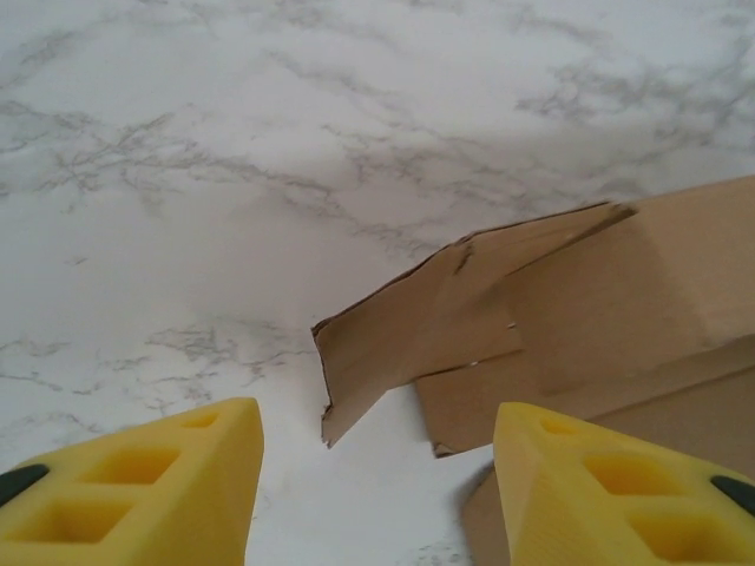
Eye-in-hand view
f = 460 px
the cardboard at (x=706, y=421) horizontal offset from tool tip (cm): right by 20.3
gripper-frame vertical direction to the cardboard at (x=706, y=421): down
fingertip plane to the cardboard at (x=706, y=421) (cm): 14.1
